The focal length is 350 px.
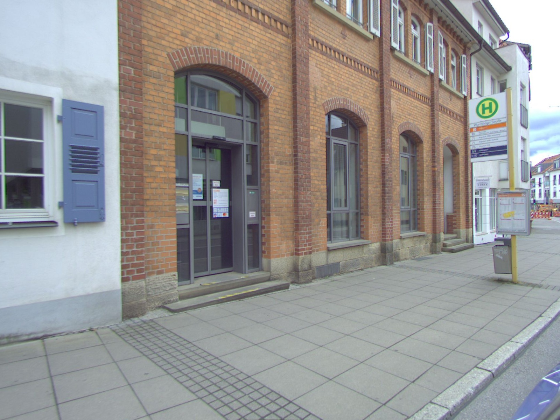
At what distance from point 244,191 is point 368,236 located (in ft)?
13.2

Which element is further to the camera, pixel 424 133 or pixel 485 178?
pixel 485 178

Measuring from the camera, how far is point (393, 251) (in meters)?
9.49

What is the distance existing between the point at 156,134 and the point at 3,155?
69.5 inches

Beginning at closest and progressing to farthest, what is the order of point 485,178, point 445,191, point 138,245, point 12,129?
1. point 12,129
2. point 138,245
3. point 445,191
4. point 485,178

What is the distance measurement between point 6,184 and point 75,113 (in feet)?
3.35

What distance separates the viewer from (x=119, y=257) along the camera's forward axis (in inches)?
168

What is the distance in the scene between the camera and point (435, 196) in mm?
11776

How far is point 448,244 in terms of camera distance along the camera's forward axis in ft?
40.8

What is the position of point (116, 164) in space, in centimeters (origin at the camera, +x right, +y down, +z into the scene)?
(-202, -55, 427)

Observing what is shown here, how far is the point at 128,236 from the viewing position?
446cm

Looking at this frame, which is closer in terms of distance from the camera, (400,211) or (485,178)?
(400,211)

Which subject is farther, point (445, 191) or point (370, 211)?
point (445, 191)

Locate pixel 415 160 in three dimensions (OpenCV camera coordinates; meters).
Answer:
(4.46, -1.59, 11.51)

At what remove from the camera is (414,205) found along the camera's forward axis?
1161 cm

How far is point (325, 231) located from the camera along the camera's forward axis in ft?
24.9

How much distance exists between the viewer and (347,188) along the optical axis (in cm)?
861

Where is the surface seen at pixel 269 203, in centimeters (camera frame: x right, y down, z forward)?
(-19, -12, 648)

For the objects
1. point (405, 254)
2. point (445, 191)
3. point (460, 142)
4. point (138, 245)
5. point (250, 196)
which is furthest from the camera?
point (460, 142)

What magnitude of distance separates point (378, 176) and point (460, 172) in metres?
6.51

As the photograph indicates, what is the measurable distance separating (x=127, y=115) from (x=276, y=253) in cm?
343

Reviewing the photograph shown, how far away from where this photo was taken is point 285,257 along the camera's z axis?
6689mm

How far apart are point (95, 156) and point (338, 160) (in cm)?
613
